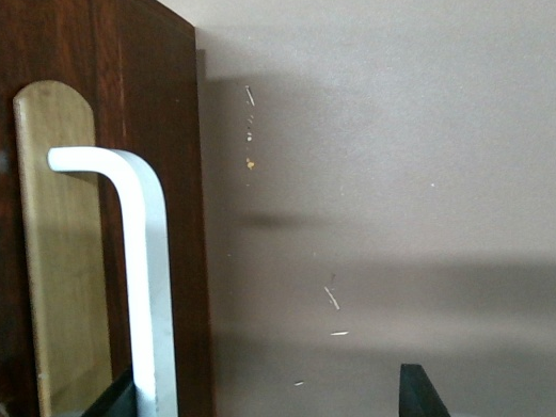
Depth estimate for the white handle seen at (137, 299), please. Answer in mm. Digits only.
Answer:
126
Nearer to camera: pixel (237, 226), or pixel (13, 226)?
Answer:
pixel (13, 226)
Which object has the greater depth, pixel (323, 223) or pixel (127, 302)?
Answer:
pixel (323, 223)
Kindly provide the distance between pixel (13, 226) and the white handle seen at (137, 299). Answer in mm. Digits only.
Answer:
44
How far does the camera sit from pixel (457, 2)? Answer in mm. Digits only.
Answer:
229
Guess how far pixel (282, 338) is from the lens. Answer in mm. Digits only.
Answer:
279
